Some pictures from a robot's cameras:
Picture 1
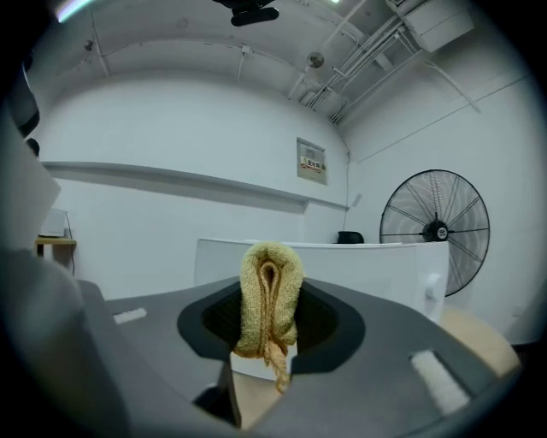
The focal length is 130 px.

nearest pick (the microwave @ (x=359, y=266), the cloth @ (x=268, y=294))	the cloth
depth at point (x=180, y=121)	35 inches
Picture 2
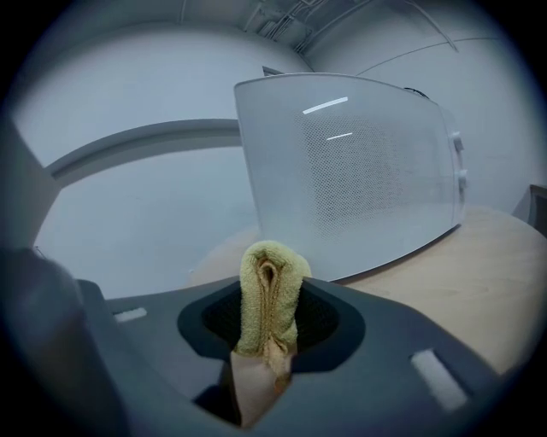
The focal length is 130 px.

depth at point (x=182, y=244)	32 inches
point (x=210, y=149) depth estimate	34 inches
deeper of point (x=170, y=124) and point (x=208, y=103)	point (x=208, y=103)
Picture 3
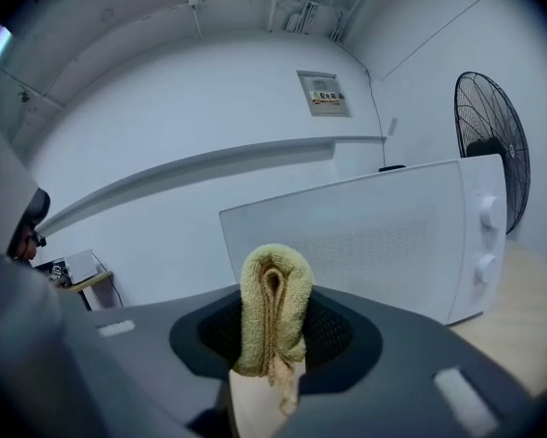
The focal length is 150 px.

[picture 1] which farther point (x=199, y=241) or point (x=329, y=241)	point (x=329, y=241)
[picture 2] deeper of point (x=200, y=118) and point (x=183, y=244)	point (x=183, y=244)
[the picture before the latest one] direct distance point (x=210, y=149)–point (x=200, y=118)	10 inches
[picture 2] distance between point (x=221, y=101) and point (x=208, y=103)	4 inches
